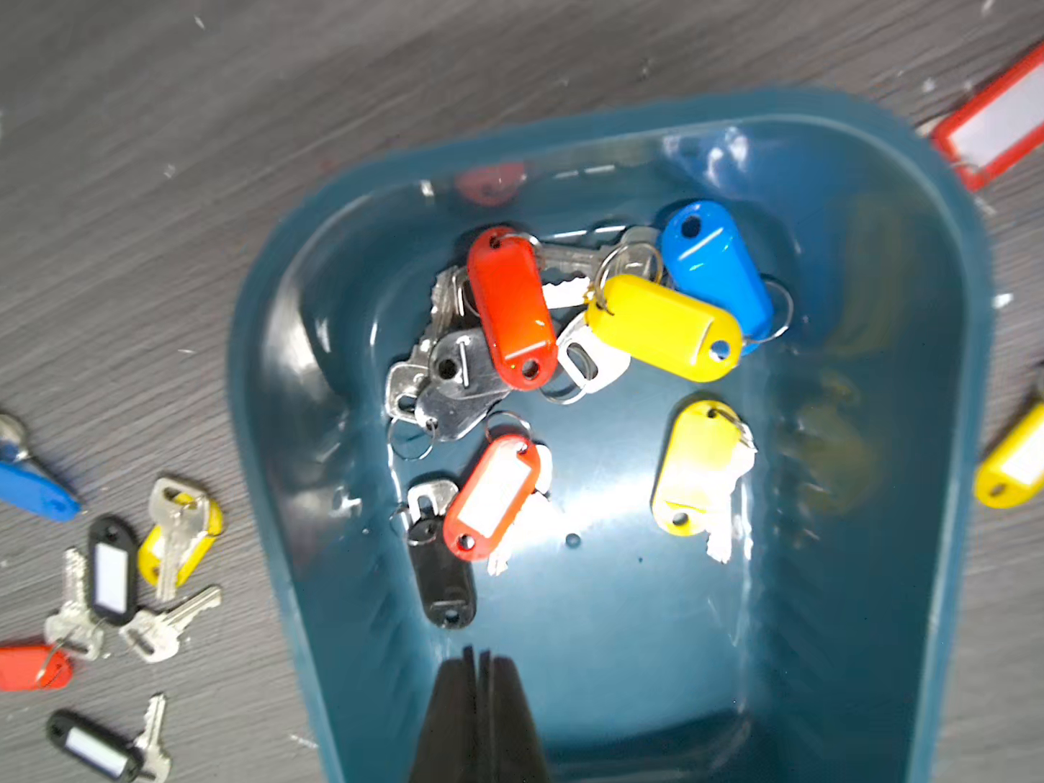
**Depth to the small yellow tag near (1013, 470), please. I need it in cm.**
16.2 centimetres

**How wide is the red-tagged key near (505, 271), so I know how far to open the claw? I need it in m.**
0.019 metres

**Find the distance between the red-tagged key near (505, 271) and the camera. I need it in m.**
0.140 metres

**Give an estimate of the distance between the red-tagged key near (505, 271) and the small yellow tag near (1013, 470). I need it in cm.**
18.4 centimetres

